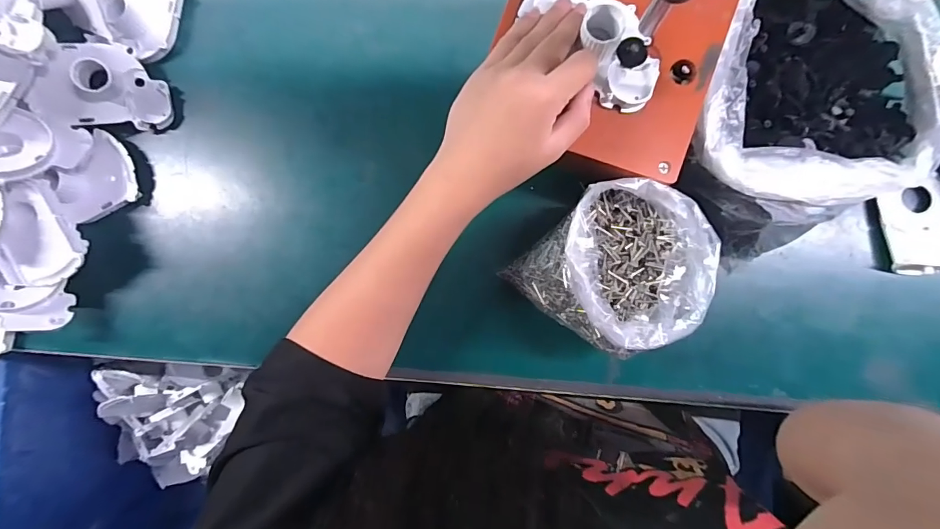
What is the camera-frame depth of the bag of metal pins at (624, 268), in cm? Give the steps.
Opposite edges: (569, 328), (696, 203)
True span across the view ≈ 13.2 cm
Apparent span = √((696 - 569)² + (328 - 203)²) = 178 px
Focal length ≈ 430 px
Distance from the camera = focal length × true span / apparent span = 430 × 13.2 / 178 = 31.9 cm
